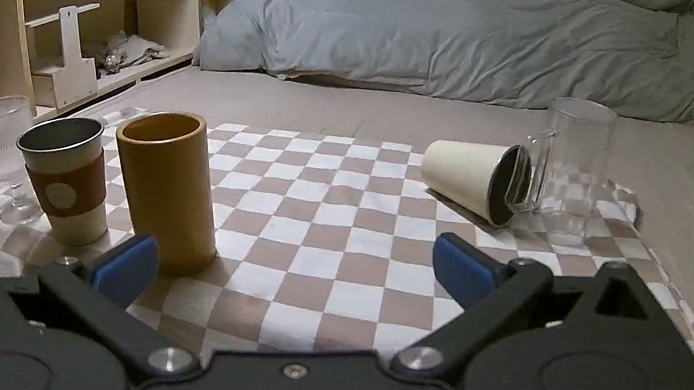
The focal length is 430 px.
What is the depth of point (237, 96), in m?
1.019
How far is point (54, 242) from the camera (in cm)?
35.4
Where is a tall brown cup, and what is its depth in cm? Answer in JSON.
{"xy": [160, 148], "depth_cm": 29.0}
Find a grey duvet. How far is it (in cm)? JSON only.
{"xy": [440, 28], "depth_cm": 110.0}
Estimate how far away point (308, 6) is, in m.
1.199
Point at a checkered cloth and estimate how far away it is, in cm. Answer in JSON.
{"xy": [329, 228], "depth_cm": 39.9}
